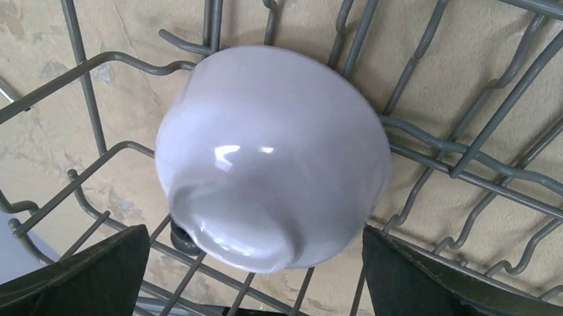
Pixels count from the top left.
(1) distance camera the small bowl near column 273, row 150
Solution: Around 4.8 inches
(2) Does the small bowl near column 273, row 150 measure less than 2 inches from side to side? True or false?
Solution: False
